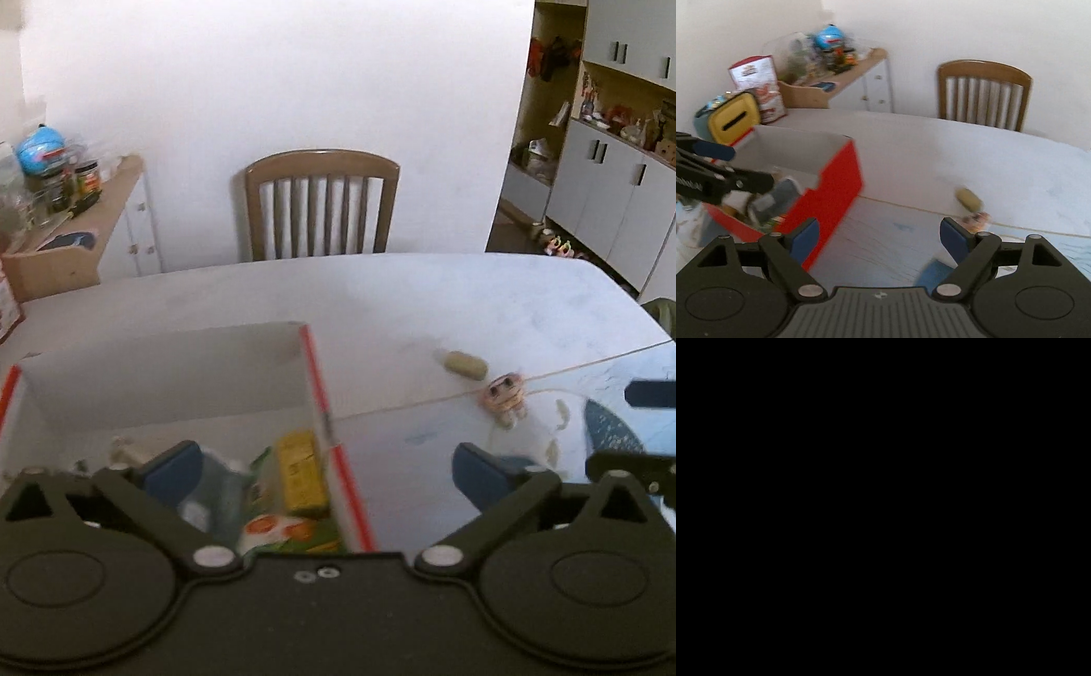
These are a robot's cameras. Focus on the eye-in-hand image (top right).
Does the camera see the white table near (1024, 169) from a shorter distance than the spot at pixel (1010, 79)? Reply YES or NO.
YES

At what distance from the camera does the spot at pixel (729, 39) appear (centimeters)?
64.3 cm

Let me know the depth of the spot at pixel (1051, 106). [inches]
38.4 in

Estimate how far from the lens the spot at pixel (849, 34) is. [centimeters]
114.4 cm

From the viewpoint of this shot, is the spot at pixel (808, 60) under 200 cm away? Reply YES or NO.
YES

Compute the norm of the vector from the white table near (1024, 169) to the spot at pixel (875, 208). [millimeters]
312 mm

